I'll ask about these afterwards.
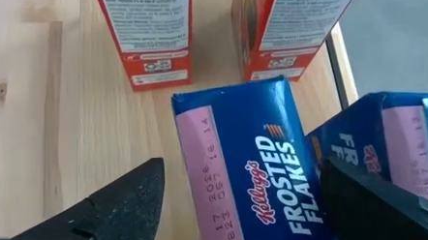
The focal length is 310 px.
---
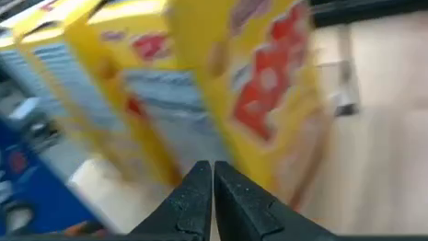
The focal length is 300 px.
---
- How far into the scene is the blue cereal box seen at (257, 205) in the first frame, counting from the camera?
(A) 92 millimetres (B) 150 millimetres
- (A) 92 millimetres
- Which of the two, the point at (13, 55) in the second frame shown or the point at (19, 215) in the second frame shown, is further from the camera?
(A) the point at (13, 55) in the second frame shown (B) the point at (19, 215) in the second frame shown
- (A) the point at (13, 55) in the second frame shown
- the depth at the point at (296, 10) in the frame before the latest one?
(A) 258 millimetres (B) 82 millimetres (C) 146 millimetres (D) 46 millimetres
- (C) 146 millimetres
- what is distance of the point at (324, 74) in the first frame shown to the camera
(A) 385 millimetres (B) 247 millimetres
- (B) 247 millimetres
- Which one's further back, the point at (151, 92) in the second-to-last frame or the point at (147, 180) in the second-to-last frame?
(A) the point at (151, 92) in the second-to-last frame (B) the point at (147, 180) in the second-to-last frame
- (A) the point at (151, 92) in the second-to-last frame
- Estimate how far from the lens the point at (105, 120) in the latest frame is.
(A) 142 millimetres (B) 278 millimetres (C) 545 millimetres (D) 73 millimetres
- (A) 142 millimetres
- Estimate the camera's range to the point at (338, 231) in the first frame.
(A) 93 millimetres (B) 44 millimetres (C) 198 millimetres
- (A) 93 millimetres
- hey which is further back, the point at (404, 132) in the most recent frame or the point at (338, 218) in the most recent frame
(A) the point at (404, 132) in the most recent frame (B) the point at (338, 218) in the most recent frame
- (A) the point at (404, 132) in the most recent frame
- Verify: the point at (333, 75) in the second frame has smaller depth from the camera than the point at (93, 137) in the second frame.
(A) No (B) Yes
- (A) No
